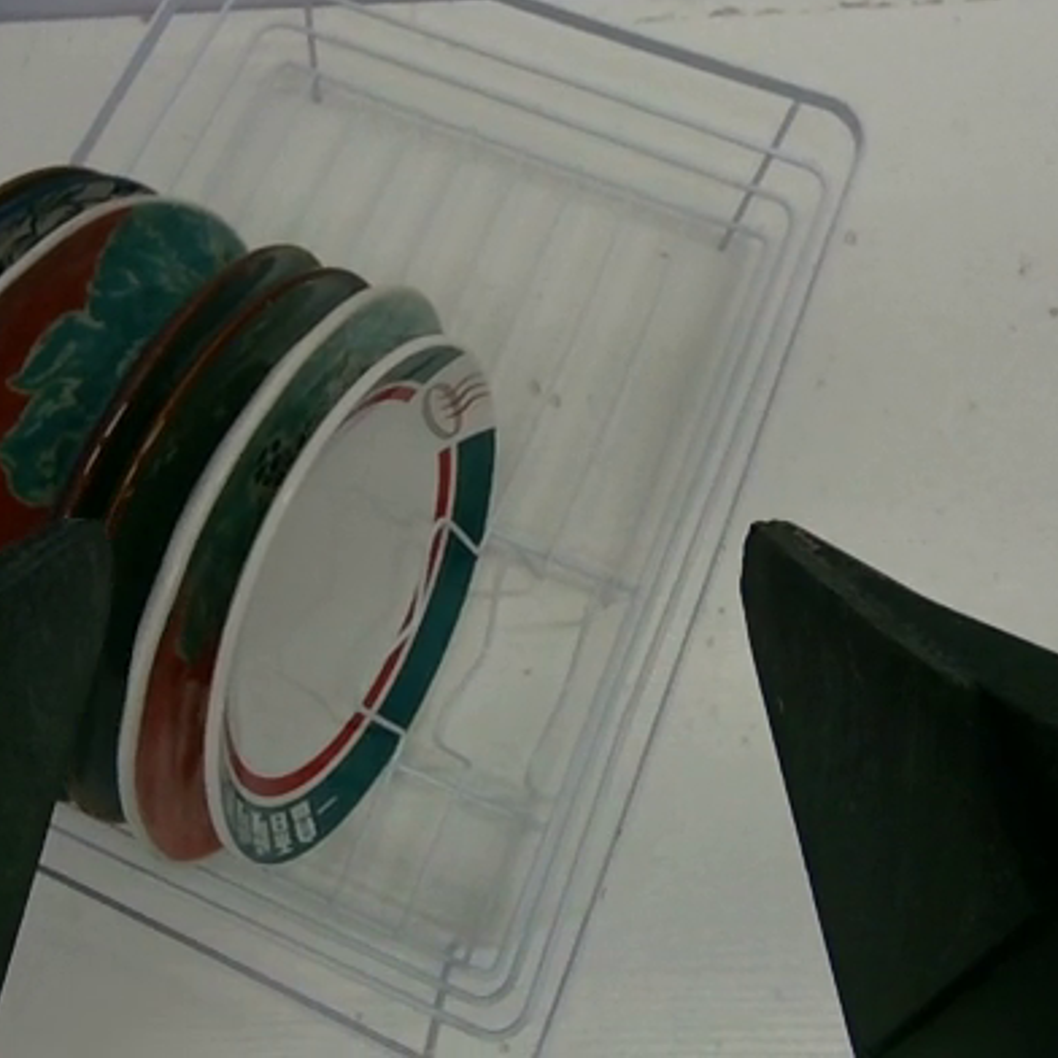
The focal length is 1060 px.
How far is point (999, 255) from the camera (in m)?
0.54
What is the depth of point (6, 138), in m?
0.57
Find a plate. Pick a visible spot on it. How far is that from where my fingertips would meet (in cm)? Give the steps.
Where the fingertips would meet: at (421, 540), depth ≈ 14.9 cm
Plate: at (327, 659), depth ≈ 42.1 cm
Forward = object depth - fingertip depth = 42.1 - 14.9 = 27.2 cm
Right of the fingertips ≈ -4.8 cm
Down from the fingertips ≈ 7.8 cm
Distance = sqrt(forward^2 + right^2 + down^2) = sqrt(27.2^2 + (-4.8)^2 + 7.8^2) = 28.7 cm
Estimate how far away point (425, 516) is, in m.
0.45
